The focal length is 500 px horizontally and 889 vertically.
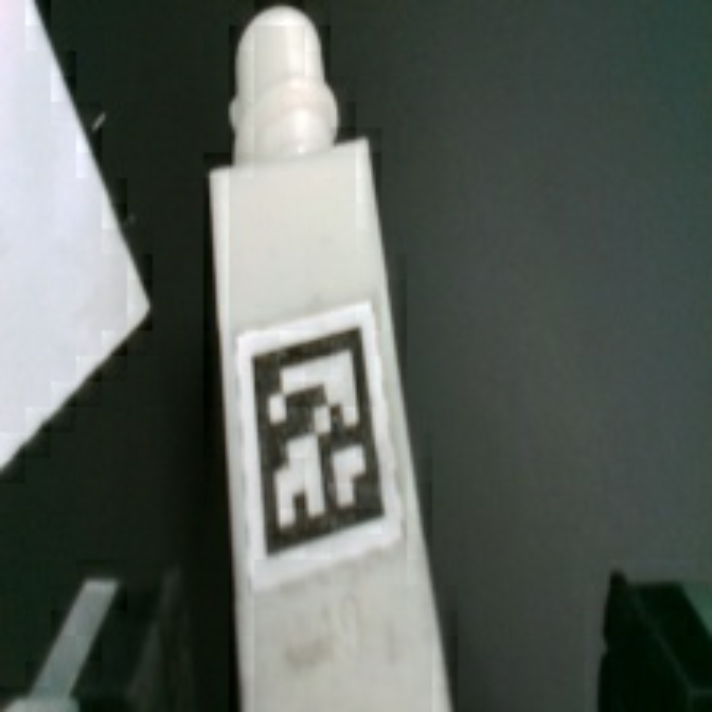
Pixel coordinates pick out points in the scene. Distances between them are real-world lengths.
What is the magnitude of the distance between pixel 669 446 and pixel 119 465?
0.127 meters

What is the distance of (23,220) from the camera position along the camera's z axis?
12.1 centimetres

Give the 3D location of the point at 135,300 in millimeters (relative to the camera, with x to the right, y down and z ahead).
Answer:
(-53, -7, 119)

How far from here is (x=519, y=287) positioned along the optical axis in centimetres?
12.8

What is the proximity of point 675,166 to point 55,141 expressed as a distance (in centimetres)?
16.4

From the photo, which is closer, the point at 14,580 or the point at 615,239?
the point at 14,580

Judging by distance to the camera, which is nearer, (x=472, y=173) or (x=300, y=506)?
(x=300, y=506)

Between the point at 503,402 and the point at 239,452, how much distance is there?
0.066 m

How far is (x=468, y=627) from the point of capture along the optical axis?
108 millimetres

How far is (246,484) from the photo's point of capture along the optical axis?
8.1cm

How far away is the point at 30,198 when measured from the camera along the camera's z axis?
123 mm

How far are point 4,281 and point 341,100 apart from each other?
3.36 inches

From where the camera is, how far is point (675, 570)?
0.114 m

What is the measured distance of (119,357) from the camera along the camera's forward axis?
4.54 inches

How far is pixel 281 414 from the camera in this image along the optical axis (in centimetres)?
8.4

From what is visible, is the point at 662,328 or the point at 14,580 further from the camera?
the point at 662,328

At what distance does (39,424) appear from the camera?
0.363 feet

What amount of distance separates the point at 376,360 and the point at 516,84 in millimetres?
81

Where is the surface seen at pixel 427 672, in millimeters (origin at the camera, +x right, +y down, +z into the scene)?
(10, 28, 76)

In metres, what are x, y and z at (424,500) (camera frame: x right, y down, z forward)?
(0.014, 0.019, 0.113)

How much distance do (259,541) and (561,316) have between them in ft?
0.277

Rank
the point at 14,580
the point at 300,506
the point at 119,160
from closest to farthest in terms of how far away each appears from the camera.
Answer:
the point at 300,506, the point at 14,580, the point at 119,160

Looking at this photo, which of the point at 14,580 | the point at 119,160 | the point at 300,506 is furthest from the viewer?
the point at 119,160
